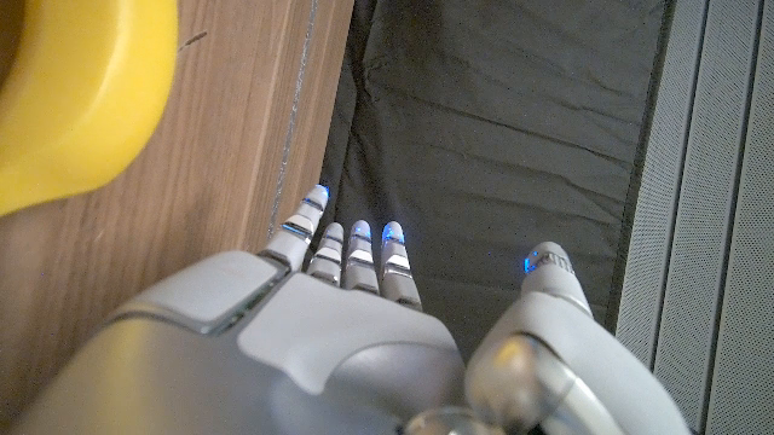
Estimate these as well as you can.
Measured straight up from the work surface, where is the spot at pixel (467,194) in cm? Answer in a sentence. Its height is 34.8 cm.
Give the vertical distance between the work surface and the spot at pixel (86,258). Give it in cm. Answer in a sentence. It's 0.0 cm up.
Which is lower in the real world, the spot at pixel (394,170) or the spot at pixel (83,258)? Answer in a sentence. It's the spot at pixel (83,258).
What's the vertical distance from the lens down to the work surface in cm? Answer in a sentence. It's 11.7 cm up.
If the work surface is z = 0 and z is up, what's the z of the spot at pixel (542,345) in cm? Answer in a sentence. Its height is 15.3 cm.
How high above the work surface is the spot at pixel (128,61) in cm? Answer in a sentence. Its height is 3.1 cm.
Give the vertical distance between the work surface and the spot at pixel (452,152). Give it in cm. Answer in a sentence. It's 29.2 cm up.
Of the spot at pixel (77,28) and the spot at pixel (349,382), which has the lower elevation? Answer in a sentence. It's the spot at pixel (77,28).
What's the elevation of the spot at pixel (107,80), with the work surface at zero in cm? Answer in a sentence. It's 2.9 cm up.
